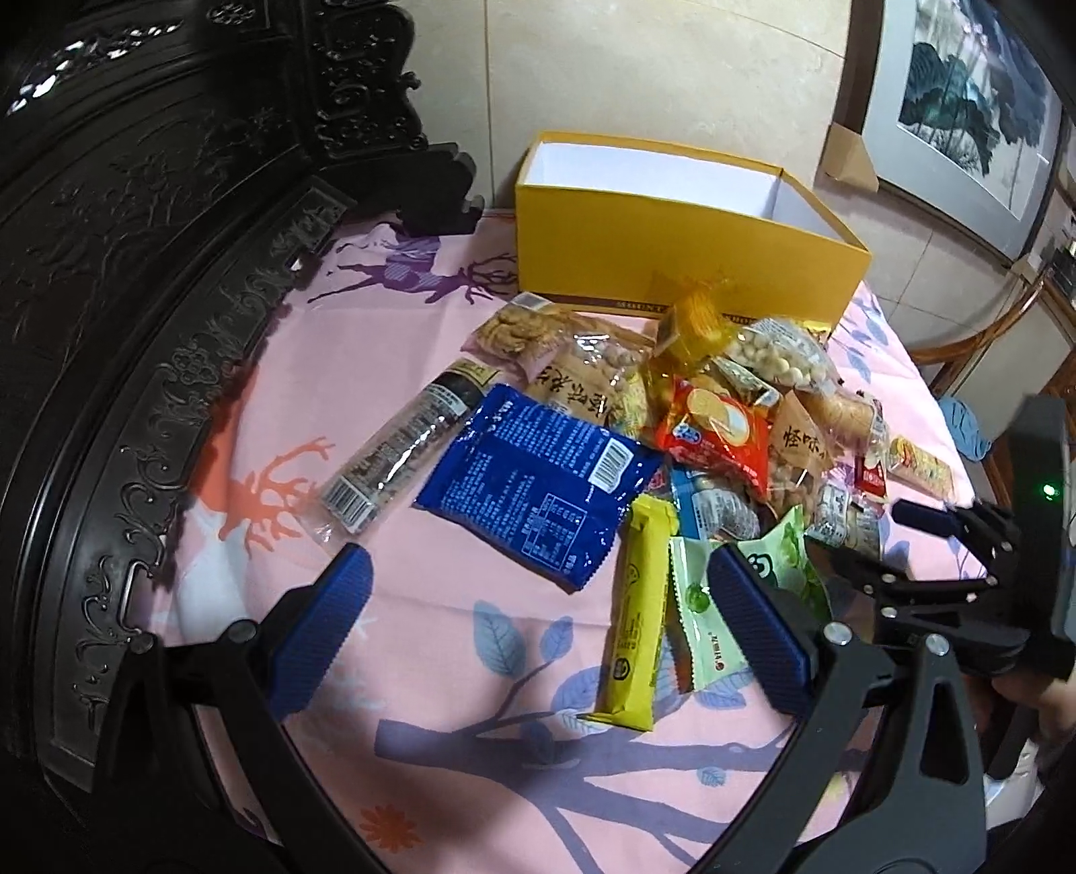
Seen from the camera, the pink sheet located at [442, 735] lies at a depth of 16.6 cm.
The span of the blue packet located at [547, 483] from edge to edge is 11.2 cm.
From the camera's viewpoint, the farther of the blue packet located at [547, 483] and the yellow box is the yellow box.
